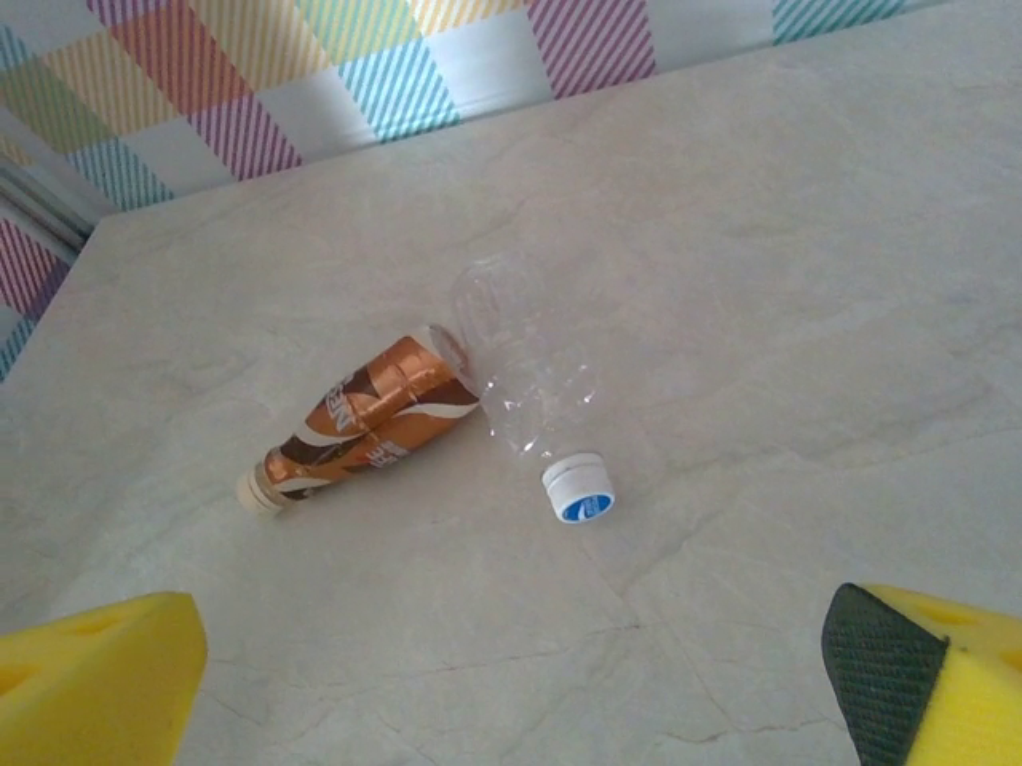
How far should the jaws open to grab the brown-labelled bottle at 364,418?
5.4 cm.
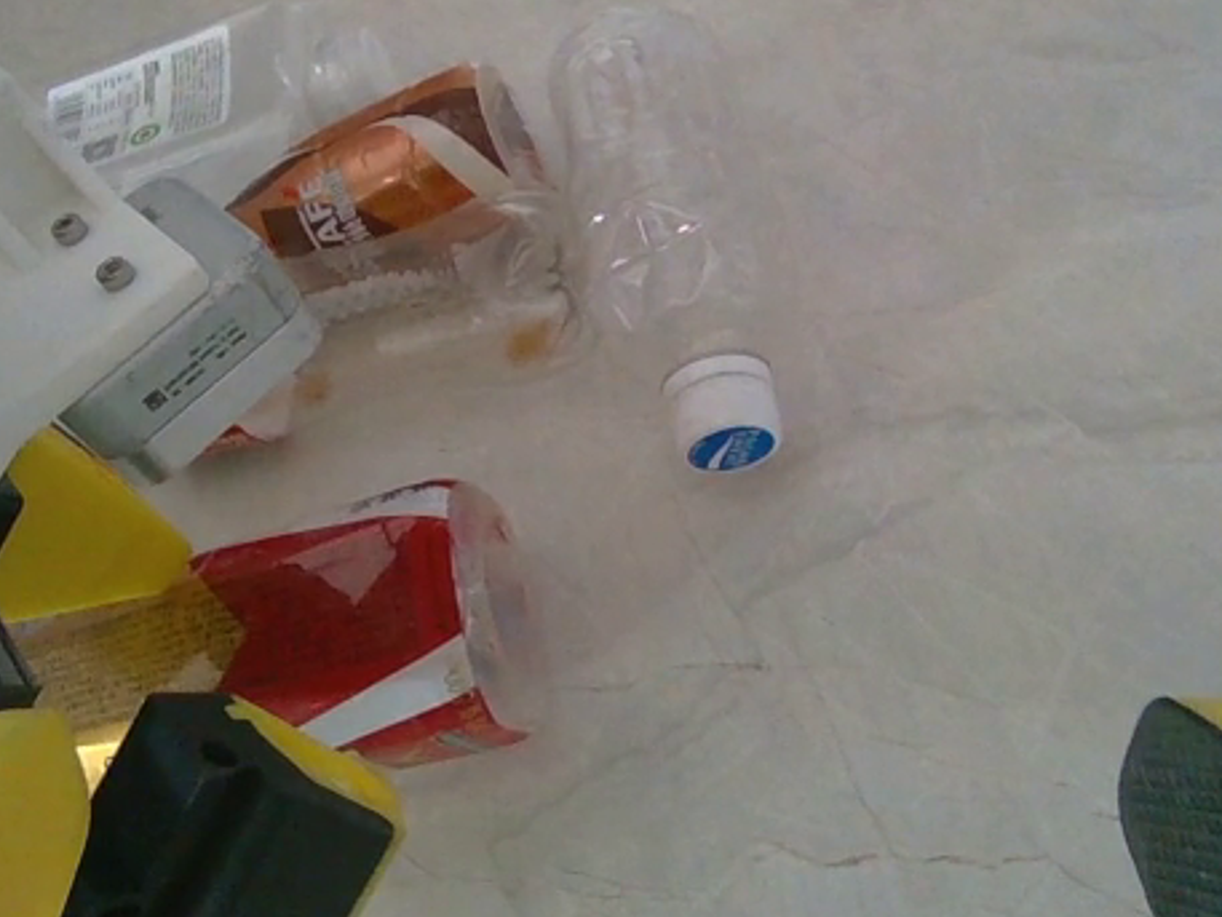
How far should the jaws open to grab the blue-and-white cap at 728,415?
2.9 cm.
